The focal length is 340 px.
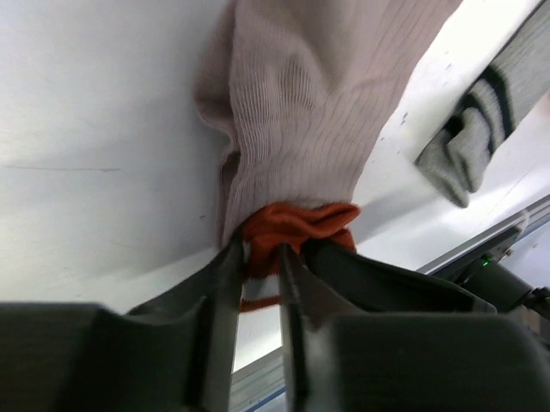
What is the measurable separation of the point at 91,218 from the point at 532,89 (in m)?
0.269

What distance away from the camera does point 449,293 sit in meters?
0.148

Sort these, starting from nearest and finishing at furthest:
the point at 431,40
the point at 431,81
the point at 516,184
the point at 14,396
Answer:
the point at 14,396, the point at 431,40, the point at 431,81, the point at 516,184

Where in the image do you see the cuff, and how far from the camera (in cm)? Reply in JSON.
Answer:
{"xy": [296, 225], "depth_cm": 14.8}

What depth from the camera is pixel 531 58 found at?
0.195 metres

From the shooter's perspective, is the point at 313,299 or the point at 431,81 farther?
the point at 431,81

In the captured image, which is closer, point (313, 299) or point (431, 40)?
point (313, 299)

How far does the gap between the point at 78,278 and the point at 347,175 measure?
0.404 feet

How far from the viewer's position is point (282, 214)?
14.4cm

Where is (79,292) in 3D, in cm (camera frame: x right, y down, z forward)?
(-7.5, 3.2, 12.9)

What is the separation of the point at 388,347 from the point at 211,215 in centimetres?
11.7

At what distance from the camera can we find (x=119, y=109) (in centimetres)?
9.8

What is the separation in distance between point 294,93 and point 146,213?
69 mm

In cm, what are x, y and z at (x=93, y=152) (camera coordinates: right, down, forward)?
(-5.5, -1.7, 10.1)

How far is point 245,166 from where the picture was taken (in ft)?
0.403

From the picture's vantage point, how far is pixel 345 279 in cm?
15.5

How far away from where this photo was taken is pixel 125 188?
11.4 cm

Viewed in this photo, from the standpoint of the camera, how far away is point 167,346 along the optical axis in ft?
0.153
